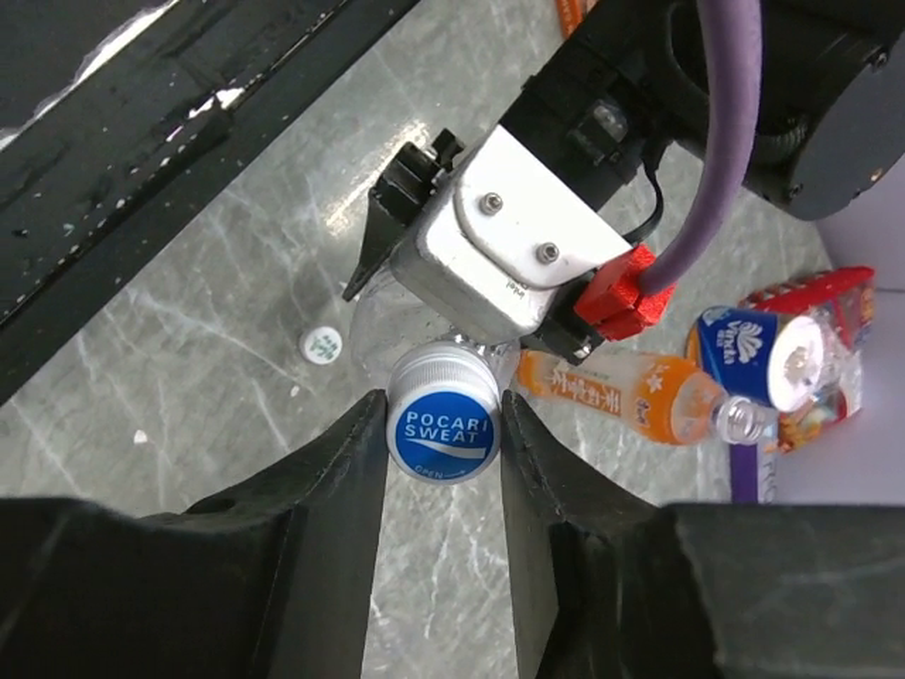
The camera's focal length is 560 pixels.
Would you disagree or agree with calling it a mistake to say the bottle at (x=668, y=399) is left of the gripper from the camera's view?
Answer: agree
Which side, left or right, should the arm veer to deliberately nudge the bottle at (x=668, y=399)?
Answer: right
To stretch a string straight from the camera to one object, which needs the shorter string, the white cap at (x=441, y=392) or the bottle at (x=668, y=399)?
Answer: the white cap
